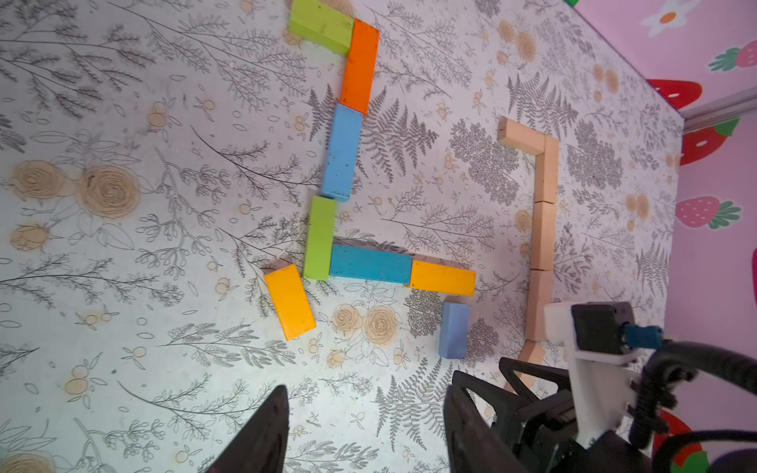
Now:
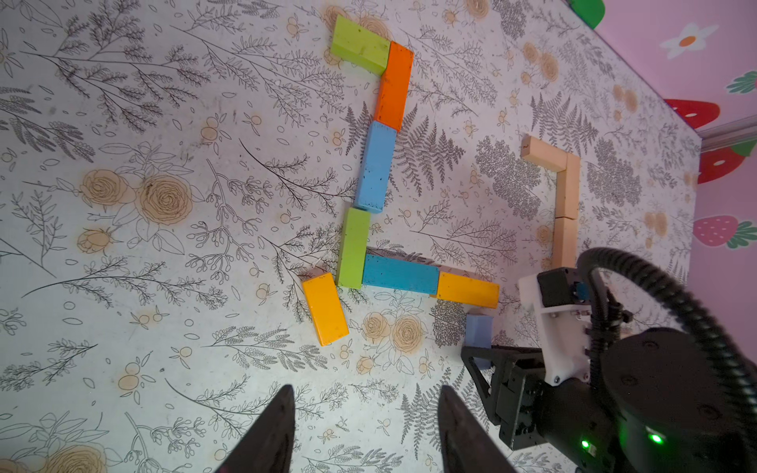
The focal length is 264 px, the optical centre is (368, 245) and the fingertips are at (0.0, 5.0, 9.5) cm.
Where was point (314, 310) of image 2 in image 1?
[279, 304]
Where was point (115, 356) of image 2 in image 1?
[60, 359]
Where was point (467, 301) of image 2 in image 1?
[442, 290]
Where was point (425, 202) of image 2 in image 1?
[396, 189]
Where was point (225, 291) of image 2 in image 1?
[181, 287]
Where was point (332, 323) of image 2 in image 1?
[298, 317]
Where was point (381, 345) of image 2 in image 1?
[353, 338]
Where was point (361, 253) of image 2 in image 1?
[328, 243]
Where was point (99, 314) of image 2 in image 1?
[39, 316]
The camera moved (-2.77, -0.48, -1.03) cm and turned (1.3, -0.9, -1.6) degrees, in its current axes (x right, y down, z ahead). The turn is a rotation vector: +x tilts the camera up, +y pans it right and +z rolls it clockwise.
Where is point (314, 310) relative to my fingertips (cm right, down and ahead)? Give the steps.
Match in image 1: (279, 304)
Lens distortion: small
Without the rotation = (279, 304) rotated by (-1.3, 0.9, 1.6) degrees = (281, 308)
Parallax in x = 281 − 314 = -33 px
Pixels from centre = 281 − 368 = -87 px
Depth = (focal length × move right − pixels from centre × move ahead) / parallax = (264 × (-2.77) − (-87) × (-1.03)) / (-33) = (-731.28 − 89.61) / (-33) = -820.89 / (-33) = 24.9 cm
Right of the camera ≈ -5.1 cm
Down from the camera ≈ 5.7 cm
Offset = (right, down, depth) − fingertips = (-5.1, 5.7, 24.9) − (0.0, 5.0, 9.5) = (-5.1, 0.7, 15.4) cm
Is that point where the fingertips would close? no
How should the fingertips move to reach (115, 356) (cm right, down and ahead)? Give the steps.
Match in image 1: (60, 359)
Lens distortion: small
Without the rotation = (60, 359) rotated by (-1.3, 0.9, 1.6) degrees = (64, 355)
Parallax in x = 64 − 115 = -51 px
Pixels from centre = 64 − 368 = -304 px
Depth = (focal length × move right − pixels from centre × move ahead) / parallax = (264 × (-2.77) − (-304) × (-1.03)) / (-51) = (-731.28 − 313.12) / (-51) = -1044.4 / (-51) = 20.5 cm
Right of the camera ≈ -19.7 cm
Down from the camera ≈ 8.0 cm
Offset = (right, down, depth) − fingertips = (-19.7, 8.0, 20.5) − (0.0, 5.0, 9.5) = (-19.7, 3.0, 11.0) cm
Is that point where the fingertips would close? no
